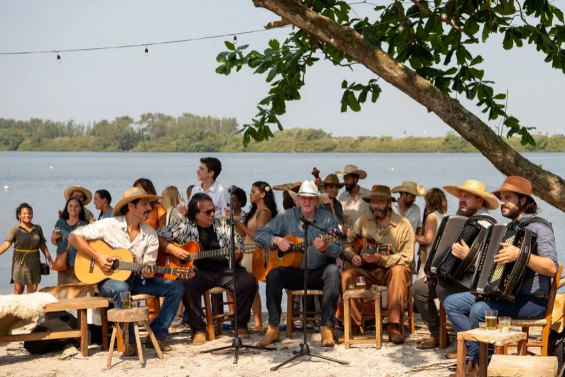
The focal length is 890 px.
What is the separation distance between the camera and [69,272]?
9.20 meters

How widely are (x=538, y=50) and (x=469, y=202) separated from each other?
2452 mm

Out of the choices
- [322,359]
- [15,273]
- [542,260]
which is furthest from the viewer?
[15,273]

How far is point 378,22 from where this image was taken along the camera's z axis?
920cm

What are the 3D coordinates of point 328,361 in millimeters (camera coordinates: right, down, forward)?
(394, 1472, 7609)

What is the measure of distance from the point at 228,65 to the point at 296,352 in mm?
3439

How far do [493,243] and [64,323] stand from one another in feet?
13.1

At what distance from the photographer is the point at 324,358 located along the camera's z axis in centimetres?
761

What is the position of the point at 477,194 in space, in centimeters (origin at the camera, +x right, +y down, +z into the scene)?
(166, 5, 762)

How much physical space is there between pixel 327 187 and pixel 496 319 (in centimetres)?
425

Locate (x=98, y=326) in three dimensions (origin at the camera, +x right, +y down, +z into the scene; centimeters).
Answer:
(-173, 130, 843)

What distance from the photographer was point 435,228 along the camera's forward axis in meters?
8.73

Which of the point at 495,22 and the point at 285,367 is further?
the point at 495,22

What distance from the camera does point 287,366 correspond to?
7445mm

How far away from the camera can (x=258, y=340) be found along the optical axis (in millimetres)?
8586

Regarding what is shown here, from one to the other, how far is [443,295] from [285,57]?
11.0ft

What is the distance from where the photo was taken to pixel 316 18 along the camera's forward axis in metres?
8.41

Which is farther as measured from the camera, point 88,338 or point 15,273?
point 15,273

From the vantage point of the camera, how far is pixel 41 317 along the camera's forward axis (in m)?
9.67

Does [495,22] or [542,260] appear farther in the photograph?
[495,22]

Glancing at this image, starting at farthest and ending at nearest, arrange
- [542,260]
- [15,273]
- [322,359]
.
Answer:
[15,273]
[322,359]
[542,260]

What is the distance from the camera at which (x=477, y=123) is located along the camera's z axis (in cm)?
792

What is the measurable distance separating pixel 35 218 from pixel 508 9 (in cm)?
2271
